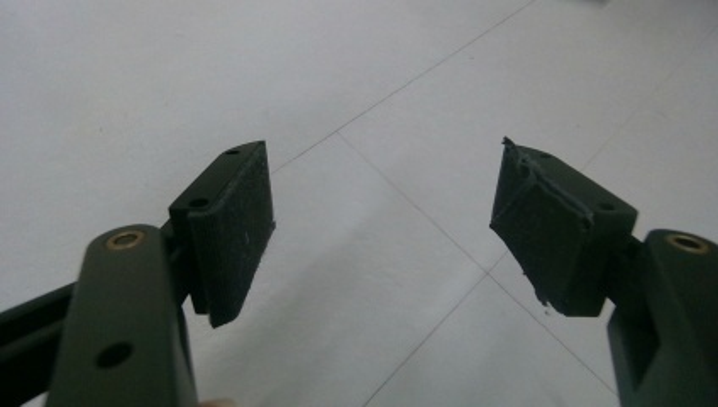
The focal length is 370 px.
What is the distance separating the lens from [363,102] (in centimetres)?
18.8

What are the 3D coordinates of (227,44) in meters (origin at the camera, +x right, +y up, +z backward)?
(-0.072, 0.087, -0.200)

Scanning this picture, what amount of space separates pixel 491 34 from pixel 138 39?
0.201 metres

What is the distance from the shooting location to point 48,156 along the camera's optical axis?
159 mm

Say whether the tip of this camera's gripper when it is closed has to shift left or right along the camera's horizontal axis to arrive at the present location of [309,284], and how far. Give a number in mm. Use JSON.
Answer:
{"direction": "left", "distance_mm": 24}

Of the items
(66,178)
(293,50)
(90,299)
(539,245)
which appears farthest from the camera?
(293,50)

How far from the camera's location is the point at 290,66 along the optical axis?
0.196 m

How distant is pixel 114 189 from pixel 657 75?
0.293 metres

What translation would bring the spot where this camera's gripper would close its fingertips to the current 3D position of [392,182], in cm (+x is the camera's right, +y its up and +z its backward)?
(1.0, 0.5, -5.9)

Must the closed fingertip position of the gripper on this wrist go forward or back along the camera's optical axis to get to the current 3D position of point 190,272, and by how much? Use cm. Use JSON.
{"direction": "back", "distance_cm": 2.7}

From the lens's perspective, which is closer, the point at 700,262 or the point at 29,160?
the point at 700,262

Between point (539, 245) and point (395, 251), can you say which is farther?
point (395, 251)

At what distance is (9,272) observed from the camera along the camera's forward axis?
13.5 cm

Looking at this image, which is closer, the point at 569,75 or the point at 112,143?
the point at 112,143

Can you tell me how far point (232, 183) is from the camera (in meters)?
0.085

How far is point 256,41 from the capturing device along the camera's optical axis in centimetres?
20.3

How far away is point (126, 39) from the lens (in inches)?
7.72

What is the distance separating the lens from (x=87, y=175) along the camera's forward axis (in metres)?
0.156

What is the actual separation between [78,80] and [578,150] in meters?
0.251

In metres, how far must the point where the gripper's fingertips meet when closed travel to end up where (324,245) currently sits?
0.051

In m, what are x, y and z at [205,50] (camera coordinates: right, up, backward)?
(-0.083, 0.083, -0.197)

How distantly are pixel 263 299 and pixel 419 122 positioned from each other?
11.1cm

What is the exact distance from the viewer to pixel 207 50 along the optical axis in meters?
0.197

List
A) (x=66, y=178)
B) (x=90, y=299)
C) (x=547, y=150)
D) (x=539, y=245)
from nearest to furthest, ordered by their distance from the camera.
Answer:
1. (x=90, y=299)
2. (x=539, y=245)
3. (x=66, y=178)
4. (x=547, y=150)

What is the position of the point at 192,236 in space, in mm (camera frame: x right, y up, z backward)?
(-35, -7, -77)

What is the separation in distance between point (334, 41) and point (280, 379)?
0.173 m

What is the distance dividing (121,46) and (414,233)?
0.181 metres
